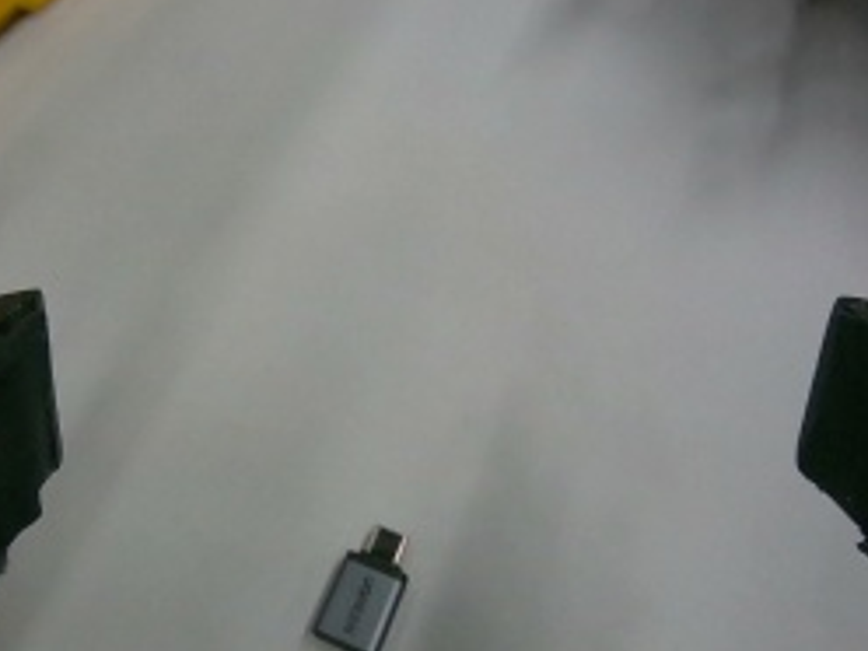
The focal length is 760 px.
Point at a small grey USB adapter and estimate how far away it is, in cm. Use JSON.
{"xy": [362, 596], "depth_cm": 15.9}
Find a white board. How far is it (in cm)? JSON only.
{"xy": [523, 138], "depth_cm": 25.5}
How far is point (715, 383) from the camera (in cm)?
19.9
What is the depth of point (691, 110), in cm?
26.5
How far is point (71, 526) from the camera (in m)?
0.172
